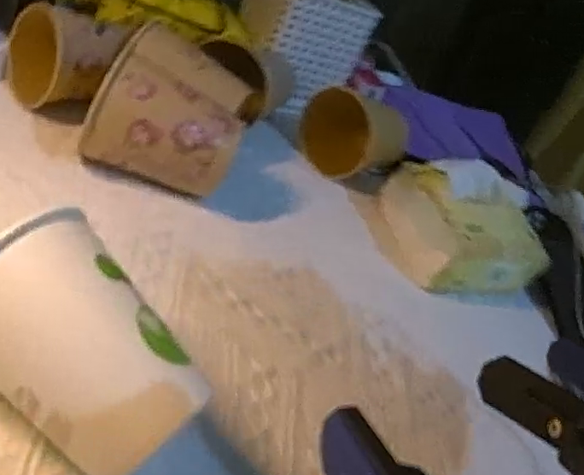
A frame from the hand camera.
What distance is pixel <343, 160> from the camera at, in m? It's 0.411 m away.
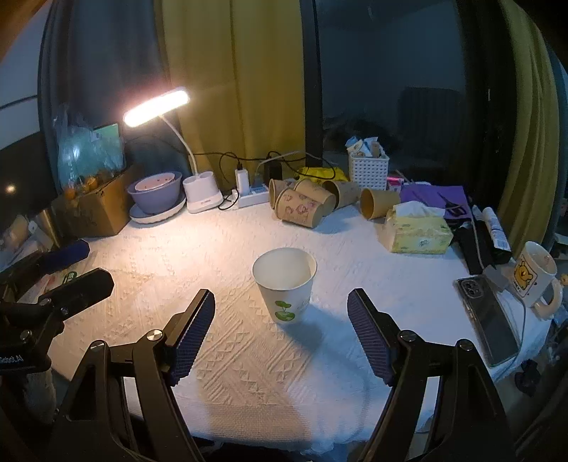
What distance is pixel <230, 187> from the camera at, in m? It's 0.604 m away.
